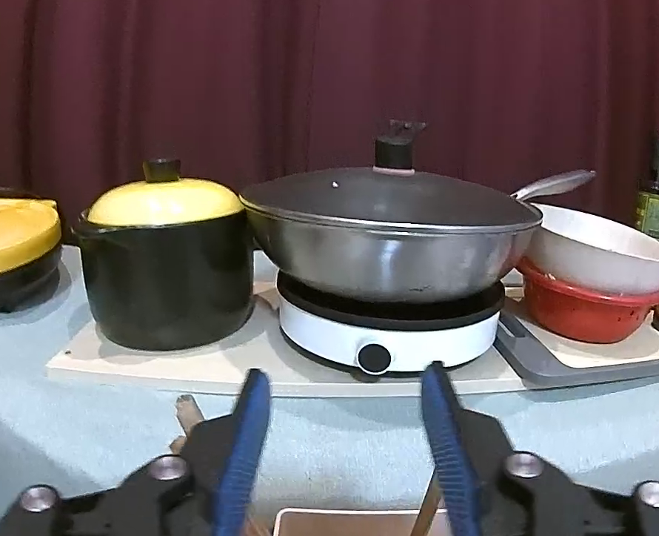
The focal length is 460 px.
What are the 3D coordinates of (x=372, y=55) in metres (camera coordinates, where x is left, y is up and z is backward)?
(-0.073, 0.374, -0.734)

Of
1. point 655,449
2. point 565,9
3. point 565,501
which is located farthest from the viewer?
point 565,9

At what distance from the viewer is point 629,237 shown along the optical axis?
55.9cm

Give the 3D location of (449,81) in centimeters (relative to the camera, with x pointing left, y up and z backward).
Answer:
(-21.8, 34.0, -76.1)

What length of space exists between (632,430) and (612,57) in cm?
74.9

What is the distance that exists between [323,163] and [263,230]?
40.0 centimetres

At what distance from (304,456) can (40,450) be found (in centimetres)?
25.6

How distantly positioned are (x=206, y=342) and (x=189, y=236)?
0.410 ft

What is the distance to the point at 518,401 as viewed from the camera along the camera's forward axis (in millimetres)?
416

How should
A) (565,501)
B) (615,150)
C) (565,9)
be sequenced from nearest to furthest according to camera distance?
(565,501)
(565,9)
(615,150)

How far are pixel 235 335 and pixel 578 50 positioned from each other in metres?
0.824

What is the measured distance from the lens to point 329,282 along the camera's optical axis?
0.410 meters

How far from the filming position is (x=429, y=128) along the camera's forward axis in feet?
2.582

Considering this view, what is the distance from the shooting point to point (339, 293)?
0.415 m

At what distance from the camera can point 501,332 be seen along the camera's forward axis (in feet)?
1.671

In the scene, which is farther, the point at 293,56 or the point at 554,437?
the point at 293,56

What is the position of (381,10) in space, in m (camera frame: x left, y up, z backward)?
(-0.089, 0.456, -0.707)

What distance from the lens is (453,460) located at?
88 mm

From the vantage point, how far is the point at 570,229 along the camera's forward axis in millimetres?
610

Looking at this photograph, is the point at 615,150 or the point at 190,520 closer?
the point at 190,520

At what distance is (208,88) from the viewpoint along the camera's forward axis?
77.4 cm

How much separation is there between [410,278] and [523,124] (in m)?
0.577

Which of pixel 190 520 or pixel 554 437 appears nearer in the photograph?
pixel 190 520
